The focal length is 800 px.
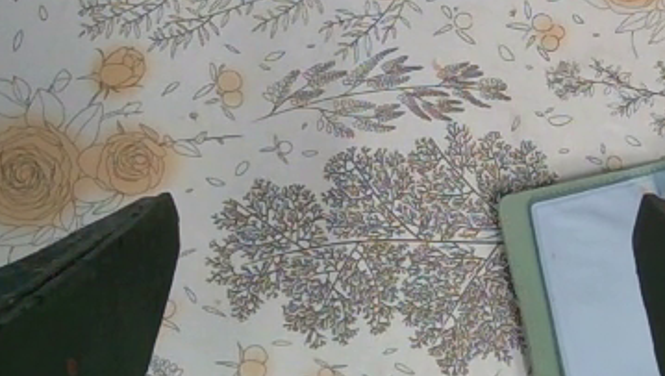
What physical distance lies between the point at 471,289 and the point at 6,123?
0.672 feet

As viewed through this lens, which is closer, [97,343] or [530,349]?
[97,343]

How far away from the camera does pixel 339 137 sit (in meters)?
0.345

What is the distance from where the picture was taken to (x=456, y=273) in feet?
1.135

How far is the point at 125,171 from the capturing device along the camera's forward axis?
0.340 m

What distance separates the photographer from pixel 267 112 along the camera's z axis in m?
0.343

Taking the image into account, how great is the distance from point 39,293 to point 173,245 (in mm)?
57

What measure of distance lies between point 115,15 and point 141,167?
0.065m

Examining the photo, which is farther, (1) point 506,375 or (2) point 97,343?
(1) point 506,375

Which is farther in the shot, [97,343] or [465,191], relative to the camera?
[465,191]

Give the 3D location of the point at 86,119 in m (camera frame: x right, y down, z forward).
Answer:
(-0.100, -0.029, 0.339)

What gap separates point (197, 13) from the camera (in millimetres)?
343

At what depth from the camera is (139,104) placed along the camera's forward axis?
34.0cm

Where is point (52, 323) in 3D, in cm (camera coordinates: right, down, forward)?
(-3.4, 1.6, 10.3)

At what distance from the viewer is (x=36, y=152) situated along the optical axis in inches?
13.30

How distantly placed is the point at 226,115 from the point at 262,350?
0.099 m

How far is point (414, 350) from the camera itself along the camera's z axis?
0.344 m

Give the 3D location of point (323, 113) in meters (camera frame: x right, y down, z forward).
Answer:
(-0.003, -0.032, 0.345)

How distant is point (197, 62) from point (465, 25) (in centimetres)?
11.8

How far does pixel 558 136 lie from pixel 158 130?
17.4cm

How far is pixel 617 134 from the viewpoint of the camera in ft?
1.154
